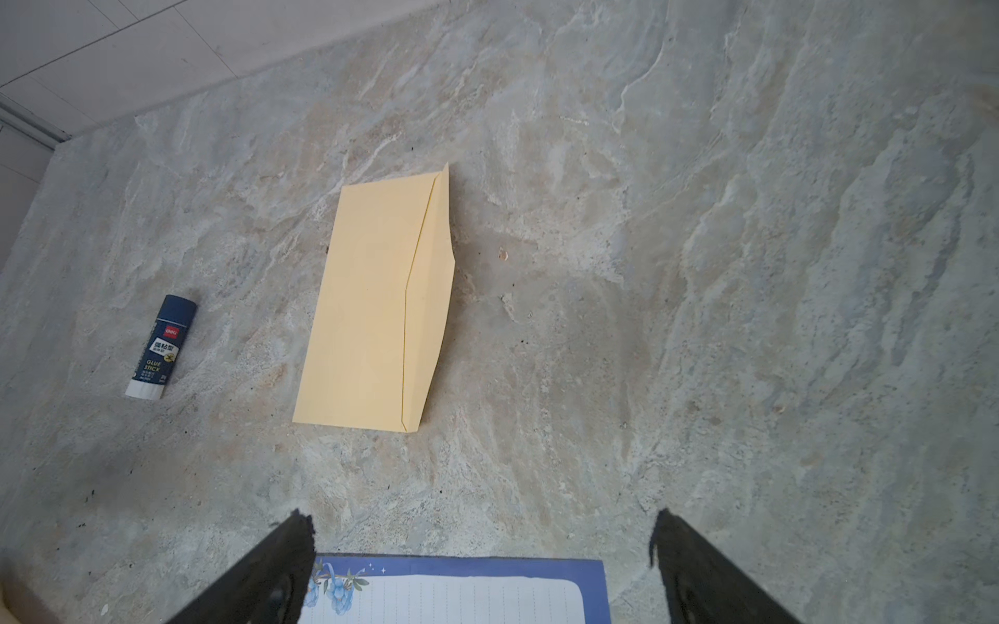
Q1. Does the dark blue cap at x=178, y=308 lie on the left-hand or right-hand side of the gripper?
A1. left

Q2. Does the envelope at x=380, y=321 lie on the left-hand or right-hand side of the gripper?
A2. left

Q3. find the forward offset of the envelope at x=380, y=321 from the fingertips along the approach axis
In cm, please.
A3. 21.3

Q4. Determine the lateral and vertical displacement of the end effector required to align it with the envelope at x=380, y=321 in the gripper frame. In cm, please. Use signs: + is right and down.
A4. -8.4, 3.7

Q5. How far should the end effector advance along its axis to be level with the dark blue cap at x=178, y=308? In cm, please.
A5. 27.0

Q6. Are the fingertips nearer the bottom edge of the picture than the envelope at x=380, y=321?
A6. yes

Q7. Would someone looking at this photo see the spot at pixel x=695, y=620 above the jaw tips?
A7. no

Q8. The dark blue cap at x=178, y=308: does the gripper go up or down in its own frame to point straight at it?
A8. down

